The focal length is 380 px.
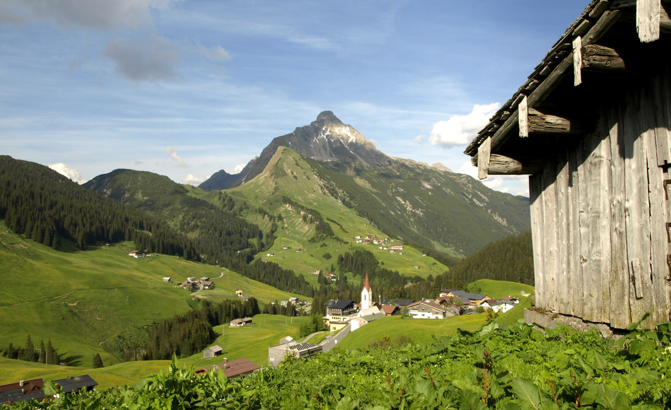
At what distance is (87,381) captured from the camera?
177ft

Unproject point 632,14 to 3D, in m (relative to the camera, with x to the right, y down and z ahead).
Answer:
(4.82, -3.09, 6.20)

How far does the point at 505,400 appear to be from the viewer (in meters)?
4.09

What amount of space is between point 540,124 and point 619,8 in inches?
98.7

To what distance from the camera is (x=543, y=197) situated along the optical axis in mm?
9820

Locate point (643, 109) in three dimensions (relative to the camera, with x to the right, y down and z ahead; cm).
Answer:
(581, -180, 721)

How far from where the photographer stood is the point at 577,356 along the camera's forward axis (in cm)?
578

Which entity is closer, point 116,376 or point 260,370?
point 260,370

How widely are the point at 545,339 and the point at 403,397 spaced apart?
492 centimetres

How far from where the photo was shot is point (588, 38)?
21.7ft

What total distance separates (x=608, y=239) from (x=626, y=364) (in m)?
3.29

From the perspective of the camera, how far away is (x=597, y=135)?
817cm

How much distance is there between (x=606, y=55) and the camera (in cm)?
681

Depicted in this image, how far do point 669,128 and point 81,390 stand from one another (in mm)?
10676

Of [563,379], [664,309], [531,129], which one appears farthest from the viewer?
[531,129]

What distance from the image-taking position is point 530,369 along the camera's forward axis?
603 centimetres

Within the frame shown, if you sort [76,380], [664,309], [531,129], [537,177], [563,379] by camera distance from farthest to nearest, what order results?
[76,380] → [537,177] → [531,129] → [664,309] → [563,379]

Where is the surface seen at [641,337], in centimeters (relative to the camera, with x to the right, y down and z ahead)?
(506, 218, 632)

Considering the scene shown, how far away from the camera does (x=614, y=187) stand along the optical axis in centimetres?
769

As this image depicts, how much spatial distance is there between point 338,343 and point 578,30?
7307 centimetres

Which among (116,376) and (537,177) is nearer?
(537,177)

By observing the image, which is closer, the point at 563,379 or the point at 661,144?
the point at 563,379

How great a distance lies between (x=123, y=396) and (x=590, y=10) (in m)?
9.66
